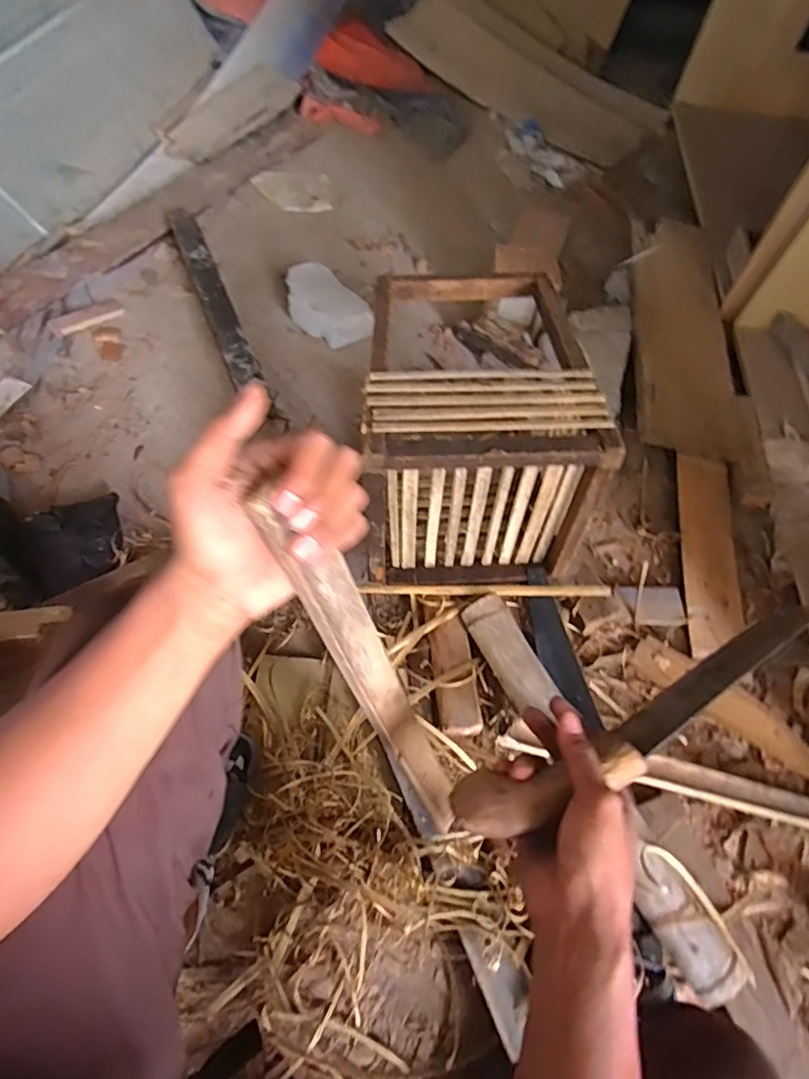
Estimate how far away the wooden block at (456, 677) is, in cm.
81.4
